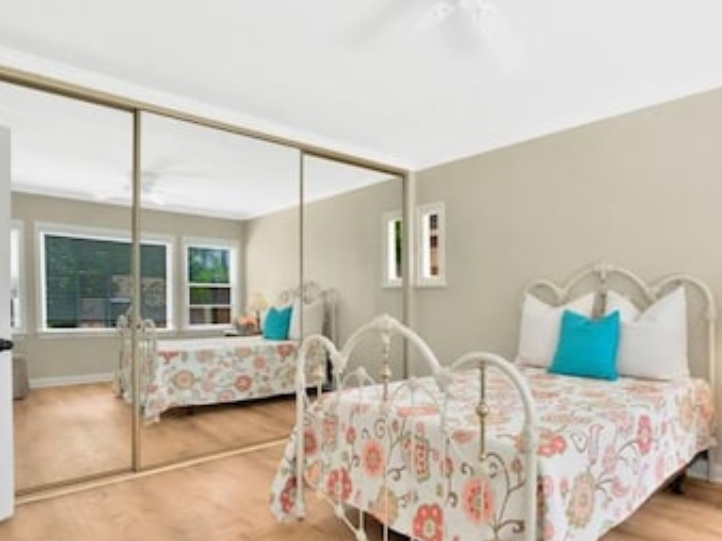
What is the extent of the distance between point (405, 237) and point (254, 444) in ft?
7.66

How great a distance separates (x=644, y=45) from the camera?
2.61m

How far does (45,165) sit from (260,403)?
2471 millimetres

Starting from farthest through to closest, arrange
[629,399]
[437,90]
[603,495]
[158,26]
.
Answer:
[437,90] > [158,26] > [629,399] > [603,495]

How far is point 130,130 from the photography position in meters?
3.56

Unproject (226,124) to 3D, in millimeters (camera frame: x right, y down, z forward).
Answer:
(-912, -1043, 3856)

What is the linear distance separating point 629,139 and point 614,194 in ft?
1.27

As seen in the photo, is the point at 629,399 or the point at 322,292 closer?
the point at 629,399

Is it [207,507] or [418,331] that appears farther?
[418,331]

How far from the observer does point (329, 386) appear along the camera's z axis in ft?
15.7

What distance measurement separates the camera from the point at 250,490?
9.89 feet

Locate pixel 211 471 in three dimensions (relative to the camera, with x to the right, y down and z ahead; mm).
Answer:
(-937, 1338, 3390)

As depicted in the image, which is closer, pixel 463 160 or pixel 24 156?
pixel 24 156

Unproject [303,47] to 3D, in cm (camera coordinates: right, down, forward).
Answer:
(-28, -123, 291)

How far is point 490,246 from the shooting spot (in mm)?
4197

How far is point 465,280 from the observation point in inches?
174

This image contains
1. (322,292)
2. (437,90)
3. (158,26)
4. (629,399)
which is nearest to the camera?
(629,399)

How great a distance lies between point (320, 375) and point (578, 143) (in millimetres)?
2616

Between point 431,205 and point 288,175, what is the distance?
1.40m

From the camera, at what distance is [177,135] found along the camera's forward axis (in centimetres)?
372

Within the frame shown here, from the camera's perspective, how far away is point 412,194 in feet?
16.5

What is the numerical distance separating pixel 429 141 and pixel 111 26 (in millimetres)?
2482

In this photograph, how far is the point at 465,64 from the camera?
3.00 m
